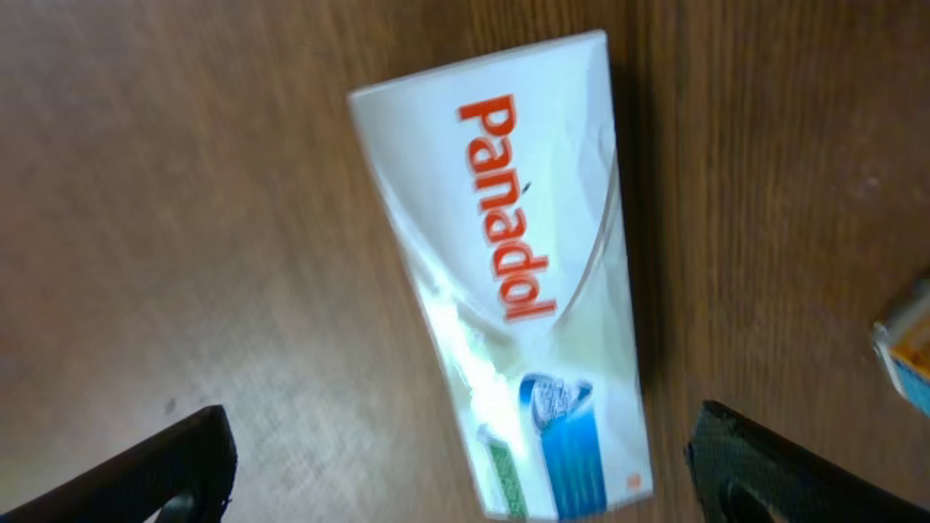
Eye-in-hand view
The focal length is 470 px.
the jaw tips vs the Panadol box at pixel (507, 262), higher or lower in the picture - Lower.
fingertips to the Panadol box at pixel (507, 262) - 0.040 meters.
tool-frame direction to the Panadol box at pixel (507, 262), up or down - Up.
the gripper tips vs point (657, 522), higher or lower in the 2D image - Higher.
